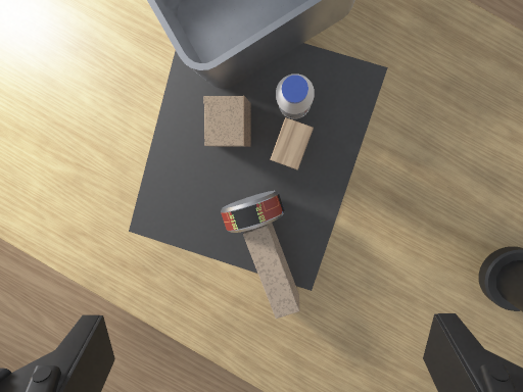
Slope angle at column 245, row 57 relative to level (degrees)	90
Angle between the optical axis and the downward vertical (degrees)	9
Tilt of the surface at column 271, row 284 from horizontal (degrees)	0
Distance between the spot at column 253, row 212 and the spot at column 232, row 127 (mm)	113
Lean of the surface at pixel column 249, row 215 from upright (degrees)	88
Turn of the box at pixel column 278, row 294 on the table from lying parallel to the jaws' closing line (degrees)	70
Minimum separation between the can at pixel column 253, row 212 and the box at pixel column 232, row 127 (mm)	70
